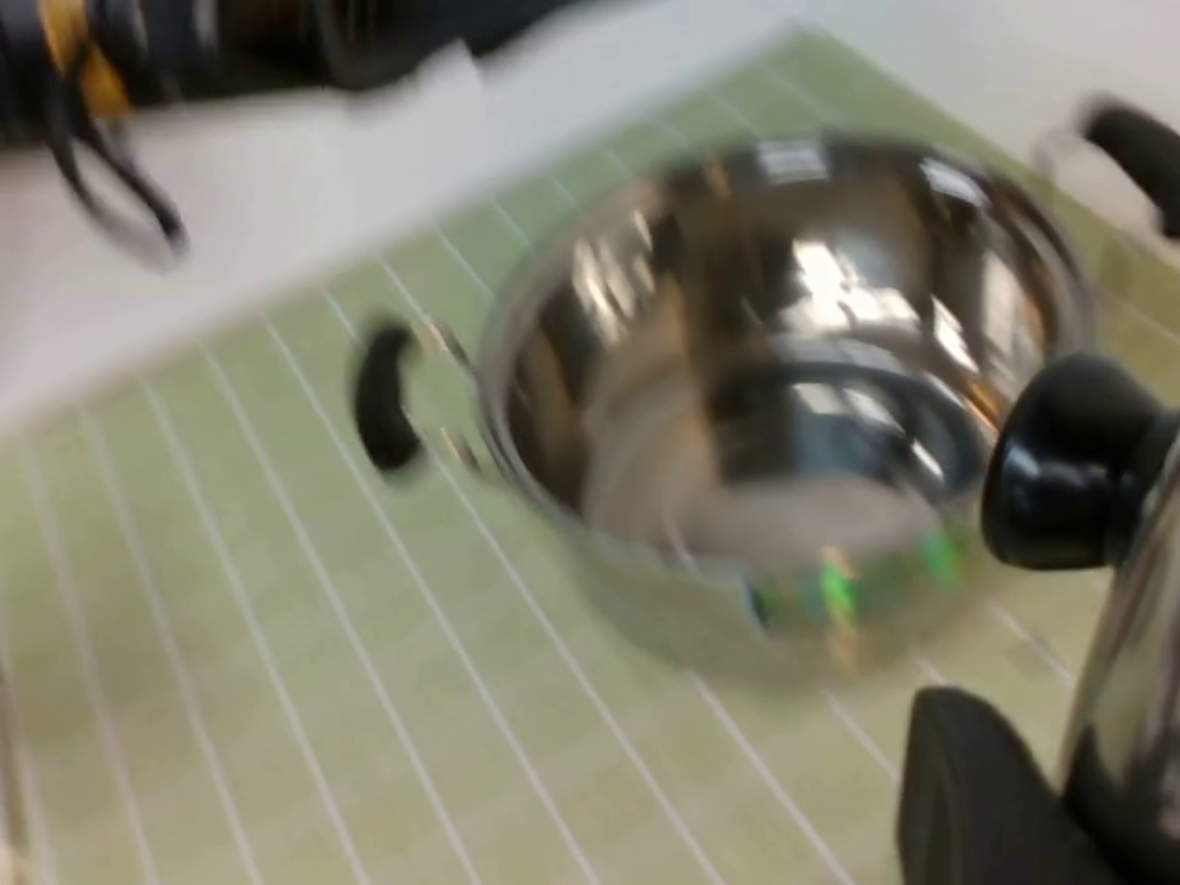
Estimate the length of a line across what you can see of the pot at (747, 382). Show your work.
True span ≈ 22.0 cm
Opposite edges: (636, 184), (969, 589)
Span in the image = √((969 − 636)² + (589 − 184)²) = 524 px
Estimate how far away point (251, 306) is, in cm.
70.7
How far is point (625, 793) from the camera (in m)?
0.464
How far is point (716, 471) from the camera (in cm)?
54.4
